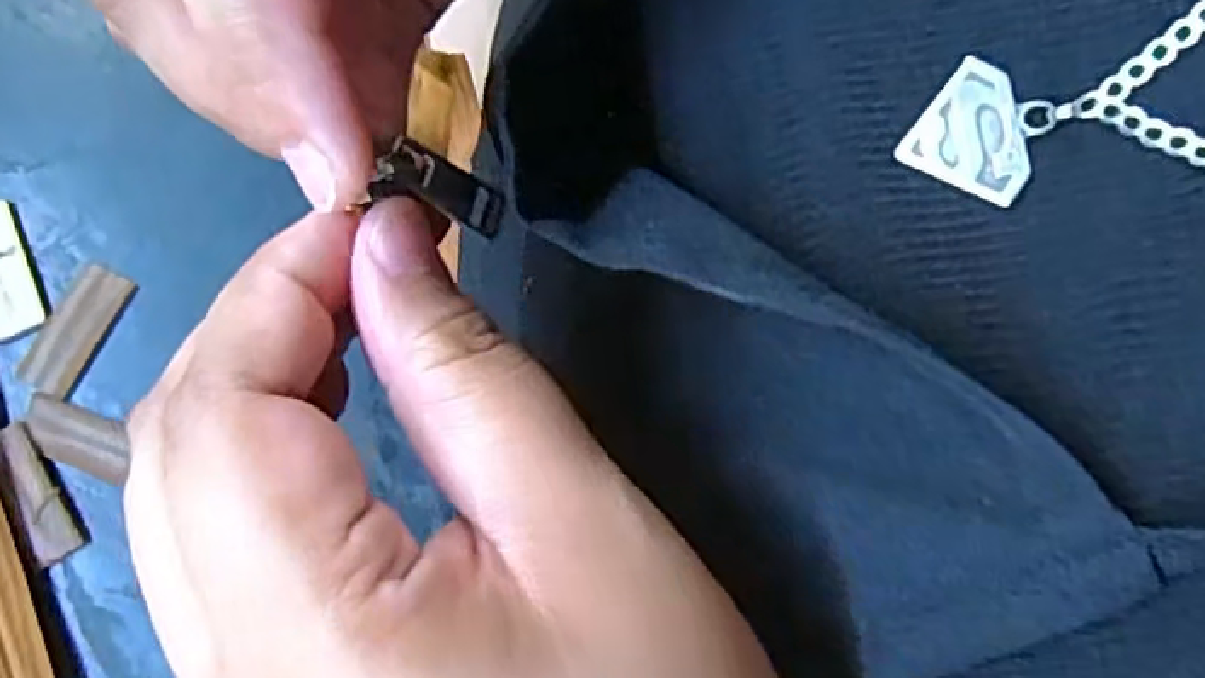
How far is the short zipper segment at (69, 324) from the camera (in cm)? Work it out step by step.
Edge pixels: (112, 270), (34, 393)
Physical size ~ 5.3 cm
Size in pixels = sqrt((112 - 34)**2 + (393 - 270)**2) = 146 px
Focal length ~ 1000 px
Depth = focal length * physical size / size in pixels = 1000 * 5.3 / 146 = 36.3 cm
